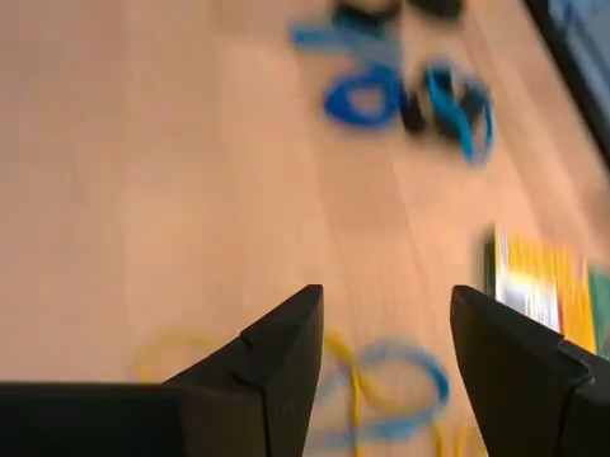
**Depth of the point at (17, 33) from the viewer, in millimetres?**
217 millimetres

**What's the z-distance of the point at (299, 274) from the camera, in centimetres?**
19.9 centimetres

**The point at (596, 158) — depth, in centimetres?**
29.6 centimetres

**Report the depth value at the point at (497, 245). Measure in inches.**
8.8 inches

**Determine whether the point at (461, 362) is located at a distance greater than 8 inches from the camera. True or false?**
false

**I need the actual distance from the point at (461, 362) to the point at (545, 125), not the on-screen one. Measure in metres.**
0.274 metres

